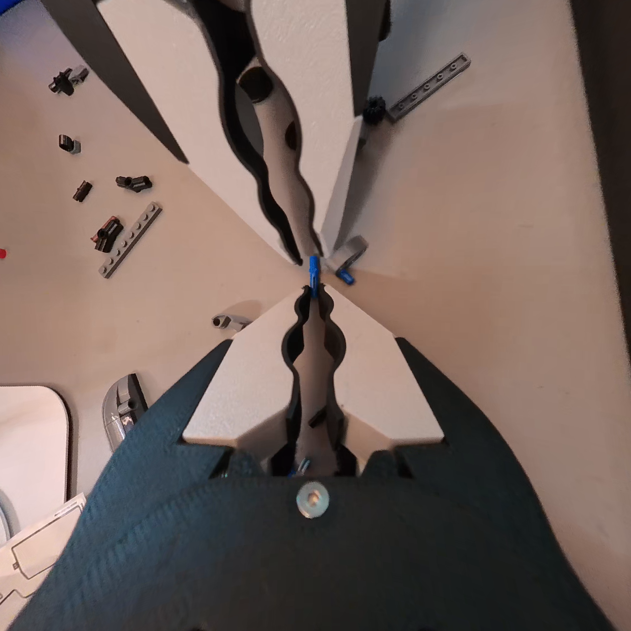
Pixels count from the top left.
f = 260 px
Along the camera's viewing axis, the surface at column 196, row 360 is 6.7 inches out.
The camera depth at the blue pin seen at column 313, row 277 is 5.9 inches.
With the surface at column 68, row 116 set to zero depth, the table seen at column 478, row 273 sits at -3.0 inches.
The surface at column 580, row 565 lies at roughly 4.6 inches from the camera.
